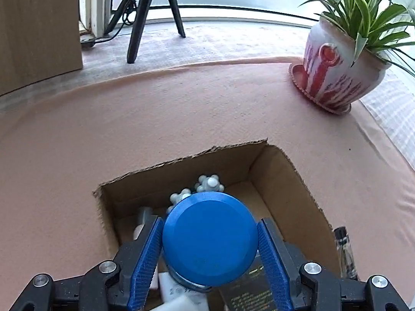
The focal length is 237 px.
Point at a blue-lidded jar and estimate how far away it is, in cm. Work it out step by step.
Pixel: (209, 239)
Opposite edges: (166, 265), (247, 206)
Size in the image = sqrt((247 - 166)^2 + (265 - 206)^2) = 100 px
Physical size ≈ 5.1 cm
Distance = focal length * physical size / size in the image = 237 * 5.1 / 100 = 12.1 cm
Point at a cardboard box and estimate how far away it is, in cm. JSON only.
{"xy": [290, 174], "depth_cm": 21.5}
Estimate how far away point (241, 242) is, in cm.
11.2
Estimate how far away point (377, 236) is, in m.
0.271
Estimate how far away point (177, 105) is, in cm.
31.1
